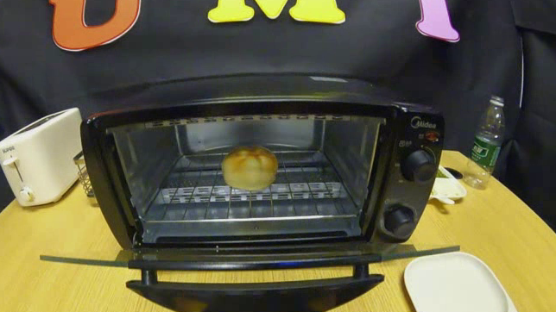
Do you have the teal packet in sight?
No.
